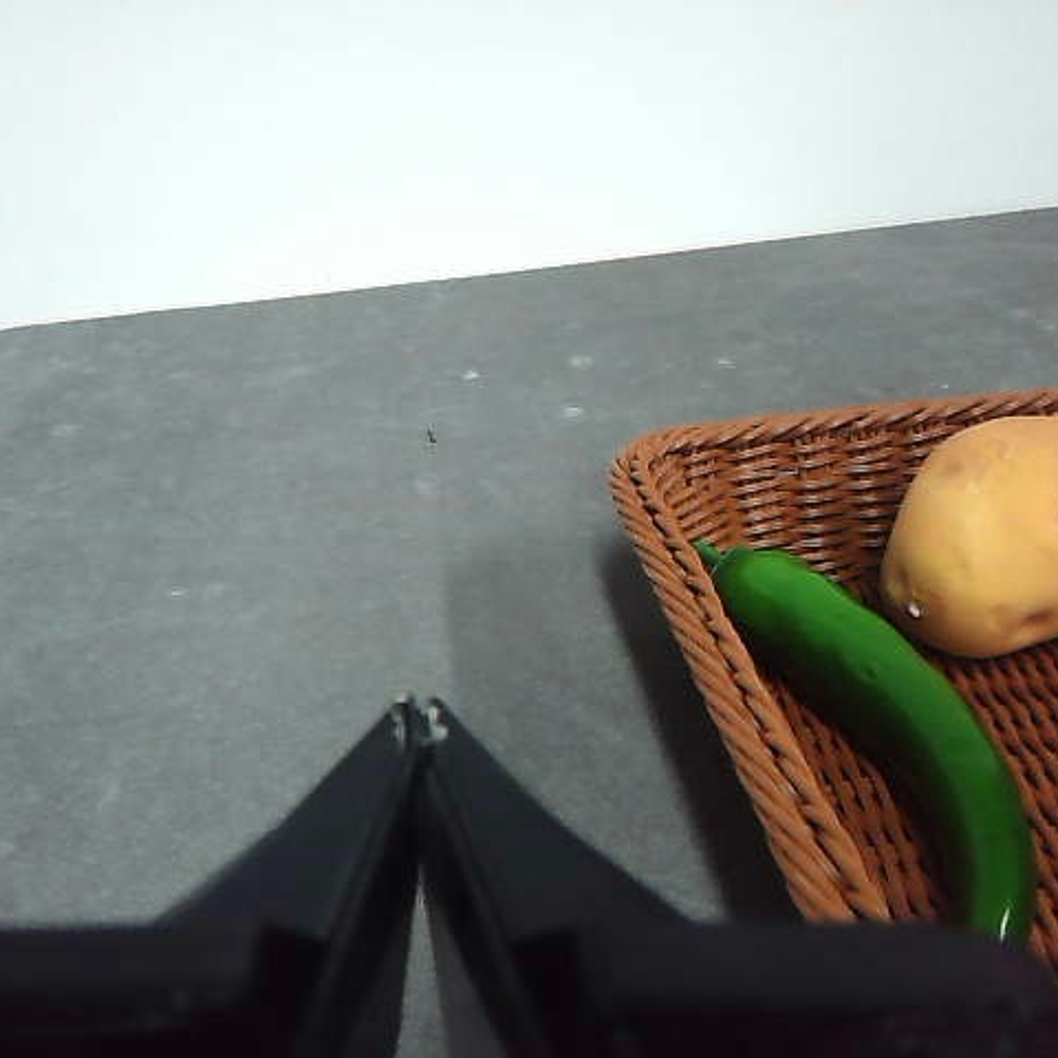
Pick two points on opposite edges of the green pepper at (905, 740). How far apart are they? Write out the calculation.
True span: about 12.6 cm
Edge pixels: (764, 549), (1034, 915)
Apparent span = sqrt((1034 - 764)^2 + (915 - 549)^2) = 455 px
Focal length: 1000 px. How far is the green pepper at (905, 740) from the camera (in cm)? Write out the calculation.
Distance = focal length * true span / apparent span = 1000 * 12.6 / 455 = 27.7 cm
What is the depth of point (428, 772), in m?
0.109
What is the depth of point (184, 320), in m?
0.740
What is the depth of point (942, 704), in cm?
25.4
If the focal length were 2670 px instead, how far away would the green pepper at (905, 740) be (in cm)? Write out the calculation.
Distance = focal length * true span / apparent span = 2670 * 12.6 / 455 = 73.9 cm
